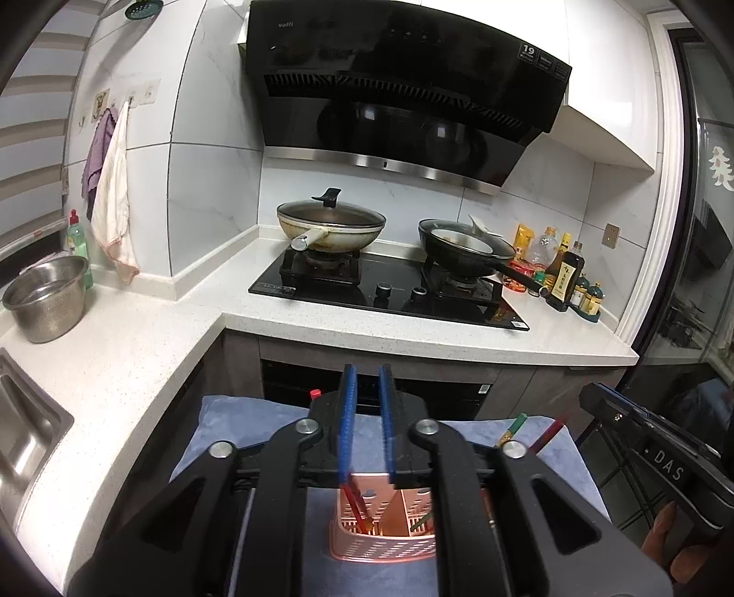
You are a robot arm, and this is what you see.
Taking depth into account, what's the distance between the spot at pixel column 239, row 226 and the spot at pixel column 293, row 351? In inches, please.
It comes to 21.1 inches.
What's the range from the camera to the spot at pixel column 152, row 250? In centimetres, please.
Close to 50.4 centimetres.
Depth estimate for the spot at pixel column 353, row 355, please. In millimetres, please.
That's 616 millimetres.
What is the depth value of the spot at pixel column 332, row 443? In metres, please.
The spot at pixel column 332, row 443 sits about 0.070 metres away.
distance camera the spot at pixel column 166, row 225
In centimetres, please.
Around 48.2 centimetres.
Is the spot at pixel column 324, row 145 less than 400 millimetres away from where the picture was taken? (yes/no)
No.
